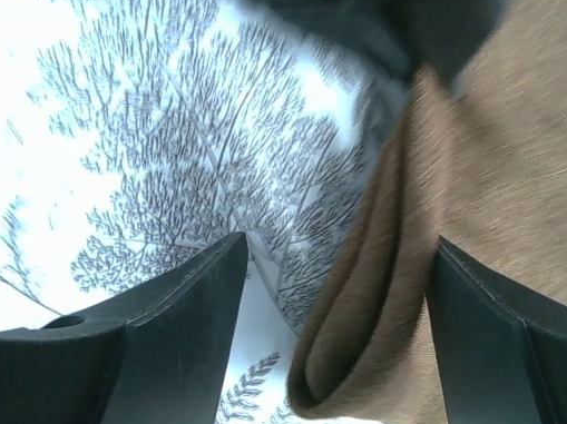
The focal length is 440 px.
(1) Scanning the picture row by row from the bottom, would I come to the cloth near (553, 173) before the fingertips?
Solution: no
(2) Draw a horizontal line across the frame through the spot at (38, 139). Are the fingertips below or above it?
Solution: below
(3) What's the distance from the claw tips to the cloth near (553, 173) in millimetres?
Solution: 99
